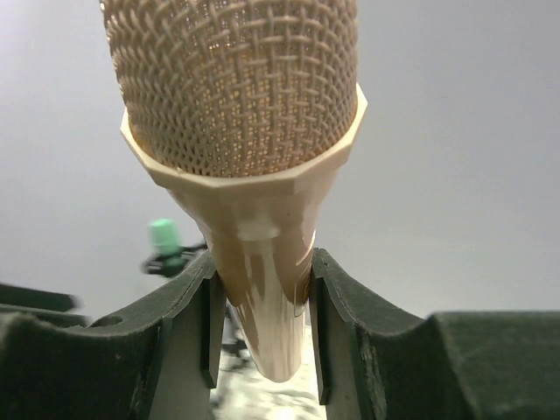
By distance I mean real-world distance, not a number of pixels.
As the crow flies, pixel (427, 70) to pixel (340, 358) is 582 millimeters.
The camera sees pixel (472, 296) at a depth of 617 millimeters.
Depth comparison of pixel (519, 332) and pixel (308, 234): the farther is pixel (308, 234).
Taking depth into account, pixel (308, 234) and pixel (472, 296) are 637 millimeters apart.
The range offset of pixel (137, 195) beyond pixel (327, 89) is 668 millimeters.
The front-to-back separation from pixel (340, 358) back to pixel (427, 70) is 474 millimeters.
